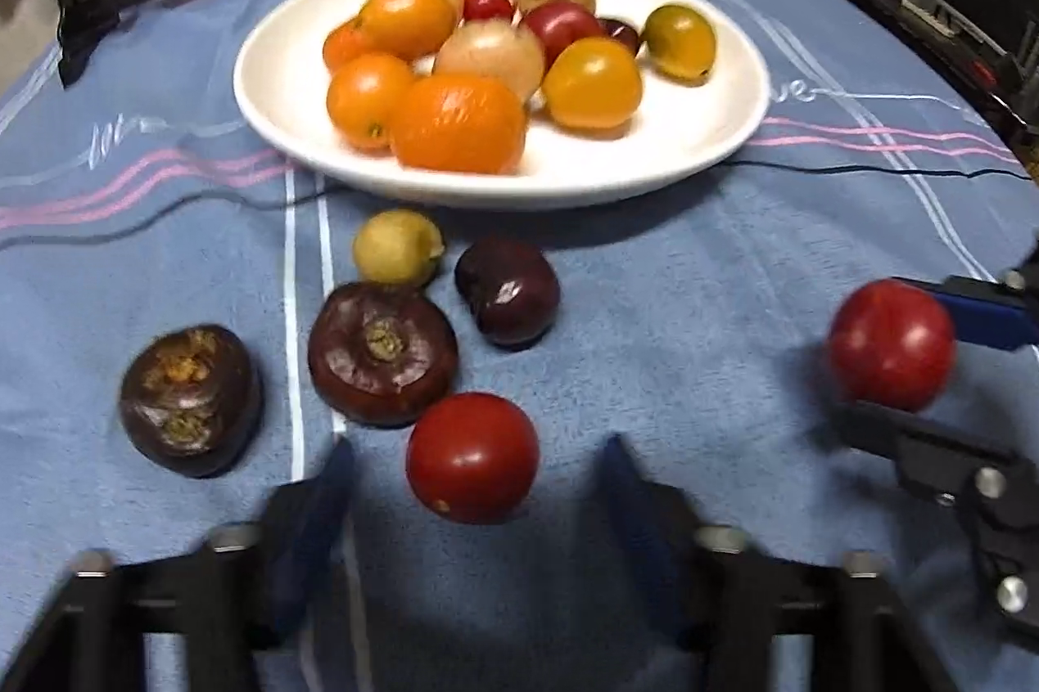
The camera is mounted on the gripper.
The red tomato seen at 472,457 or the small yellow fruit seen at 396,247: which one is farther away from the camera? The small yellow fruit.
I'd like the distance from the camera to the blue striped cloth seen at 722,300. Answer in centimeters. 15.7 centimeters.
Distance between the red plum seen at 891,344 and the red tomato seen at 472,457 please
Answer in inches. 4.2 inches.
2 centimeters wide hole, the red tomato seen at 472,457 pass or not No.
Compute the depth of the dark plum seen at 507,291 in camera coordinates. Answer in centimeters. 13.9 centimeters.
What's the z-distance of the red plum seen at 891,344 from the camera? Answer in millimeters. 91 millimeters.
